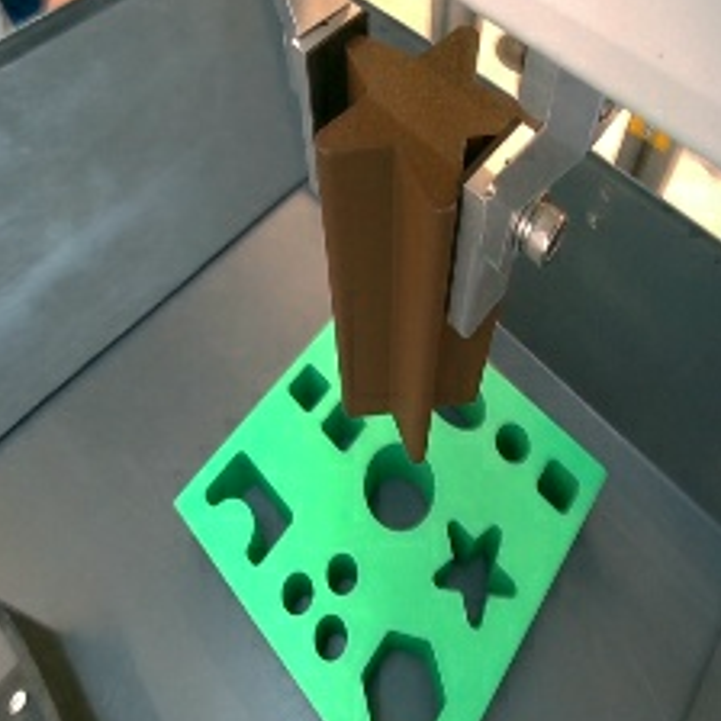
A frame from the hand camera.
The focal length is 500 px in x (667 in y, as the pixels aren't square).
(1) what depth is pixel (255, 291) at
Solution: 0.511 meters
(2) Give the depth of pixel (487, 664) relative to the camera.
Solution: 0.316 meters
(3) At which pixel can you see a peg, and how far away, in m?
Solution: (387, 252), 0.132 meters
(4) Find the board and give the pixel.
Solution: (255, 477)
